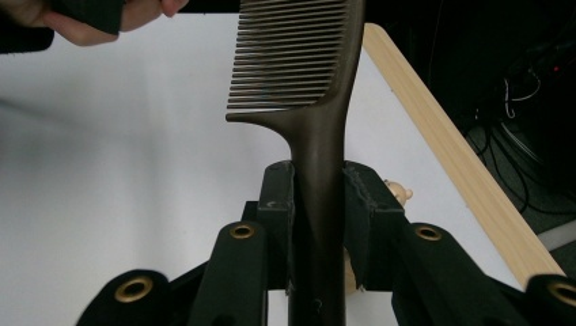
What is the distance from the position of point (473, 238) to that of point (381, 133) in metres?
0.167

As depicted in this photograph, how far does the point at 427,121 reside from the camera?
46.5cm

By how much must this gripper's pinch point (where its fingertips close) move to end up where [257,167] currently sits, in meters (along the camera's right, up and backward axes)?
(-0.043, 0.001, -0.225)

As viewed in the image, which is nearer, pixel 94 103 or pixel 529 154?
pixel 94 103

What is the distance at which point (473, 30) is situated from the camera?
1.171m

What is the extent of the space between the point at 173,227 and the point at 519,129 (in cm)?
189.9

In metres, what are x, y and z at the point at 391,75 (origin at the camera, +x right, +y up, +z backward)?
(0.178, 0.149, -0.502)

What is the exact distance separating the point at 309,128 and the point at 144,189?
26.4 centimetres

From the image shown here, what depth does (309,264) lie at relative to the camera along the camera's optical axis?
86 mm

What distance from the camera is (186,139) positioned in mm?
340

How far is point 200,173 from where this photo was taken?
12.64 inches

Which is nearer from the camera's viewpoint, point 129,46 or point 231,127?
point 231,127

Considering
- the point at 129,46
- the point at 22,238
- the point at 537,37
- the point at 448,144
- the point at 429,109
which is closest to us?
the point at 22,238

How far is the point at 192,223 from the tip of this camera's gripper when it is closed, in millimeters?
212

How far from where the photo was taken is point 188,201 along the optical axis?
30.1 centimetres

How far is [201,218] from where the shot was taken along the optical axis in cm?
29.5

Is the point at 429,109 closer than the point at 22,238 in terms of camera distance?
No

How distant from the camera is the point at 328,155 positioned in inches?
3.40

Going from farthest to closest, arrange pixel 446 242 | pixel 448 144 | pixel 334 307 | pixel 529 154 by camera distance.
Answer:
pixel 529 154
pixel 448 144
pixel 334 307
pixel 446 242

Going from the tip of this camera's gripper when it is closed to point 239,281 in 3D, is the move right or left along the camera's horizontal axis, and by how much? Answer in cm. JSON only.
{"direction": "left", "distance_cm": 1.7}

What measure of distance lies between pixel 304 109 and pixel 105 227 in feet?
0.872

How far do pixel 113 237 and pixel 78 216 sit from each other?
0.040 m

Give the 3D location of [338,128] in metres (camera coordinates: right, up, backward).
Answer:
(0.015, 0.010, -0.087)

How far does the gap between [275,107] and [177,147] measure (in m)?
0.270

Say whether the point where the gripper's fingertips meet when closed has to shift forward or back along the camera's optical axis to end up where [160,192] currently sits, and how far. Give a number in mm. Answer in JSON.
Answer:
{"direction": "forward", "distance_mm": 189}

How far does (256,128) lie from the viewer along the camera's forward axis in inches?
14.47

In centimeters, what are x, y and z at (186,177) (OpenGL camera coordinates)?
(-10.8, -1.5, -31.5)
